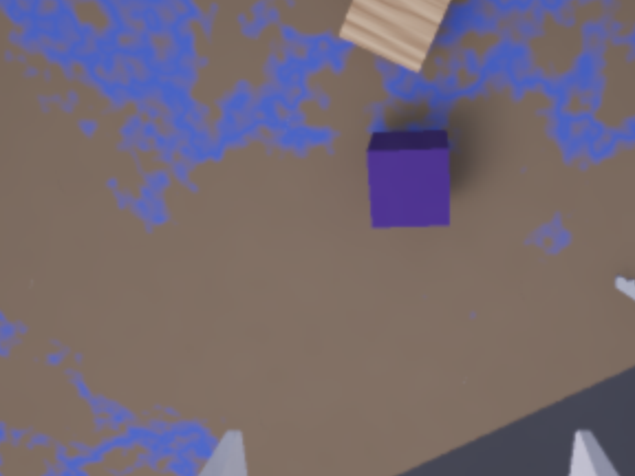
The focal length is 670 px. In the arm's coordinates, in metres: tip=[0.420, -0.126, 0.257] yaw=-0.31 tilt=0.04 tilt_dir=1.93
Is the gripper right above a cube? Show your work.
Cube: pixel (409, 179)
Where the gripper would land: (418, 211)
Gap right in the image ≈ -0.004 m
Gap up in the image ≈ 0.015 m
Image right, in the arm's axes = (cos(yaw), sin(yaw)) = (cos(-0.31), sin(-0.31)) = (0.952, -0.305)
Image up, in the arm's axes = (-sin(yaw), cos(yaw)) = (0.305, 0.952)
Move = gap right × image right + gap up × image up = -0.004 × (0.952, -0.305) + 0.015 × (0.305, 0.952) = (0.001, 0.015) m
New position = tip + move = (0.420, -0.126) + (0.001, 0.015) = (0.421, -0.111) m
Length of the move = √(0.001² + 0.015²) = 0.015 m
Lined up (within 0.02 m)? 0.015 < 0.02, so yes
